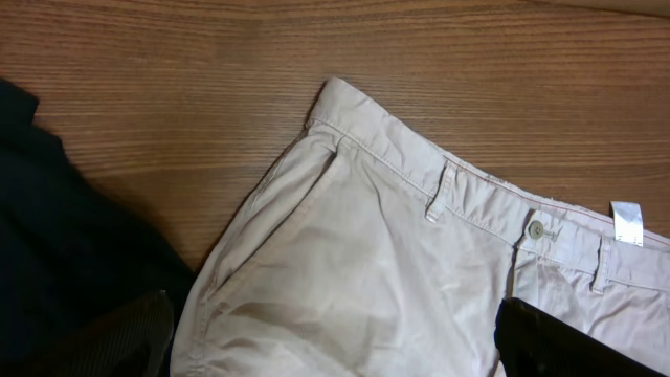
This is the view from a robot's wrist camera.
the black garment near x=87, y=257 offset from the jaw tips along pointing direction (mm): 119
the shorts near x=378, y=247 offset from the jaw tips along pointing direction (mm): 171
the button near x=536, y=229 offset from the jaw tips along pointing direction (mm): 205
